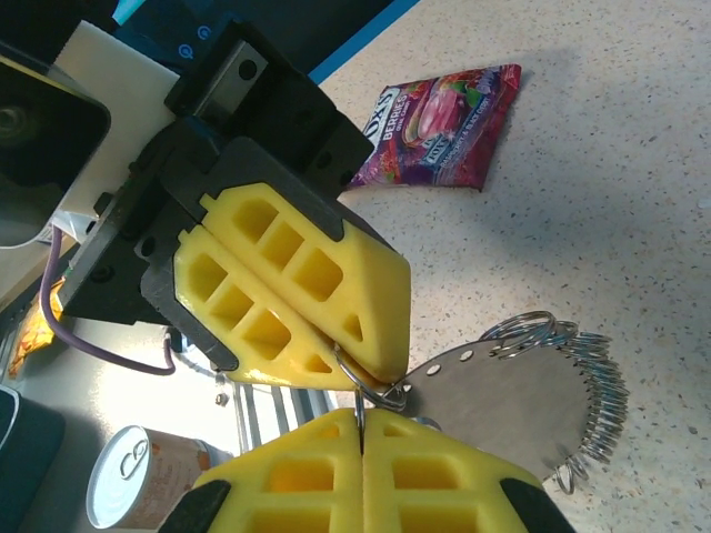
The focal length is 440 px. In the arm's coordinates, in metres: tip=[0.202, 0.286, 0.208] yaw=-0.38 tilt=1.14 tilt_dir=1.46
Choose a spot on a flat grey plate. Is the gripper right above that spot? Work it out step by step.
Flat grey plate: at (510, 405)
Where the gripper would land: (549, 515)
Gap right in the image ≈ 0.020 m (measured in the arm's xy plane; from this camera angle, the point appears left of the landing spot)
Gap up in the image ≈ 0.018 m
Image right, in the arm's axes = (cos(yaw), sin(yaw)) = (cos(-0.38), sin(-0.38)) = (0.929, -0.371)
Image up, in the arm's axes = (-sin(yaw), cos(yaw)) = (0.371, 0.929)
Move = gap right * image right + gap up * image up = 0.020 * (0.929, -0.371) + 0.018 * (0.371, 0.929) = (0.025, 0.009) m
New position = tip + move = (0.202, 0.286) + (0.025, 0.009) = (0.227, 0.295) m
Length of the move = sqrt(0.025^2 + 0.009^2) = 0.027 m
Lined up (within 0.02 m)? 0.027 >= 0.02, so no
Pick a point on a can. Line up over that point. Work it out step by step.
Can: at (132, 489)
Where the gripper would land: (549, 515)
Gap right in the image ≈ -0.276 m
Gap up in the image ≈ 0.027 m
Image right, in the arm's axes = (cos(yaw), sin(yaw)) = (cos(-0.38), sin(-0.38)) = (0.929, -0.371)
Image up, in the arm's axes = (-sin(yaw), cos(yaw)) = (0.371, 0.929)
Move = gap right * image right + gap up * image up = -0.276 * (0.929, -0.371) + 0.027 * (0.371, 0.929) = (-0.246, 0.127) m
New position = tip + move = (0.202, 0.286) + (-0.246, 0.127) = (-0.044, 0.413) m
Length of the move = sqrt((-0.246)^2 + 0.127^2) = 0.277 m
Already lined up (within 0.02 m)? 0.277 >= 0.02, so no
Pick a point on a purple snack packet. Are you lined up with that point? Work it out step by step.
Purple snack packet: at (440, 110)
Where the gripper would land: (549, 515)
Gap right in the image ≈ -0.008 m
Gap up in the image ≈ 0.316 m
Image right, in the arm's axes = (cos(yaw), sin(yaw)) = (cos(-0.38), sin(-0.38)) = (0.929, -0.371)
Image up, in the arm's axes = (-sin(yaw), cos(yaw)) = (0.371, 0.929)
Move = gap right * image right + gap up * image up = -0.008 * (0.929, -0.371) + 0.316 * (0.371, 0.929) = (0.110, 0.297) m
New position = tip + move = (0.202, 0.286) + (0.110, 0.297) = (0.312, 0.583) m
Length of the move = sqrt(0.110^2 + 0.297^2) = 0.317 m
Lined up (within 0.02 m)? 0.317 >= 0.02, so no
